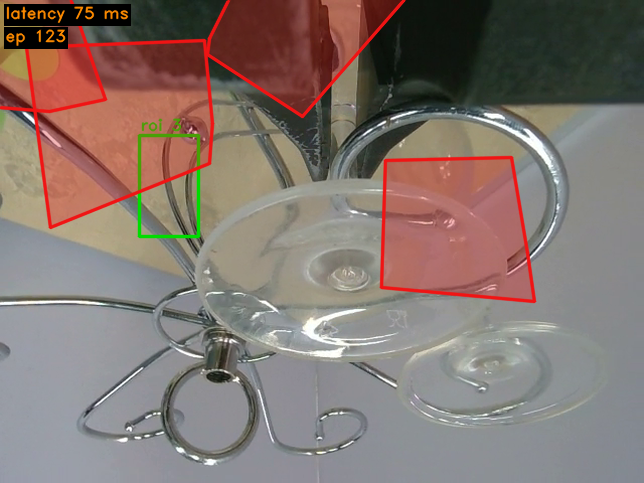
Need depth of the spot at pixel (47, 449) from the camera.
~471 millimeters
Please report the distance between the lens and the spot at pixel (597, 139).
~447 millimeters
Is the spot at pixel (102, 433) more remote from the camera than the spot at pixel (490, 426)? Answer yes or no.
Yes
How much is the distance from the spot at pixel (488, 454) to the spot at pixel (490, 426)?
~29 millimeters
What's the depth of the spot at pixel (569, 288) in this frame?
~417 millimeters
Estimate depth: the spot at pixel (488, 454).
~428 millimeters
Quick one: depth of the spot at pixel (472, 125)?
~456 millimeters
